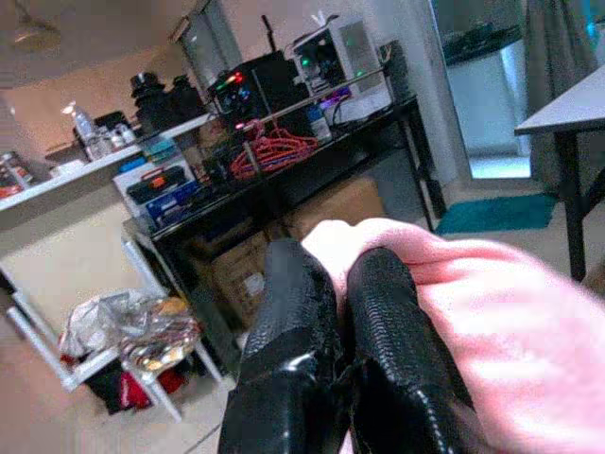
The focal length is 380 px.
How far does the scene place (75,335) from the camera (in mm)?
1537

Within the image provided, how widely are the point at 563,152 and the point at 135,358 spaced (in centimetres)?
142.1

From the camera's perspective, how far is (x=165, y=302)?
144.4 cm

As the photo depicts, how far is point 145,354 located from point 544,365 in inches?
55.06

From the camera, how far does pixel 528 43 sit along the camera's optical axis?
4.578ft

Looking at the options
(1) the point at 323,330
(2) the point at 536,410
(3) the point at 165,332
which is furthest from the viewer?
(3) the point at 165,332

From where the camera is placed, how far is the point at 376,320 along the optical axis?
0.218 ft

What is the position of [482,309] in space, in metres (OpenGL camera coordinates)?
(0.056, -0.027, -0.120)

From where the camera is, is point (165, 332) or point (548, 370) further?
point (165, 332)

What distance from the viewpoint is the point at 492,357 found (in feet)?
0.372

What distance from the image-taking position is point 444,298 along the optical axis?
0.125 meters

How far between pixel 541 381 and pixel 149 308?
1389 millimetres

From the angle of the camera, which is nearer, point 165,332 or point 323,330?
point 323,330

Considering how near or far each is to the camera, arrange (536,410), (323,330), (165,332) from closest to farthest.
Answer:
(323,330) < (536,410) < (165,332)

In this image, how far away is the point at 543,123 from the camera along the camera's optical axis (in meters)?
0.941

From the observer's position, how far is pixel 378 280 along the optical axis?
77 millimetres

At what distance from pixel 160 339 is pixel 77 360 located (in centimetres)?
52.1

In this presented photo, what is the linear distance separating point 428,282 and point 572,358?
0.043 meters

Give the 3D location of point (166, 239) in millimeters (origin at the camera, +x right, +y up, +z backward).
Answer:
(-455, -52, -1274)

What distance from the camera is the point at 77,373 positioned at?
1.473m

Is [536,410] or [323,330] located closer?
[323,330]

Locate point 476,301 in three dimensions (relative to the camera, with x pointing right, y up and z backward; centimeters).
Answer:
(5.5, -2.4, -12.2)
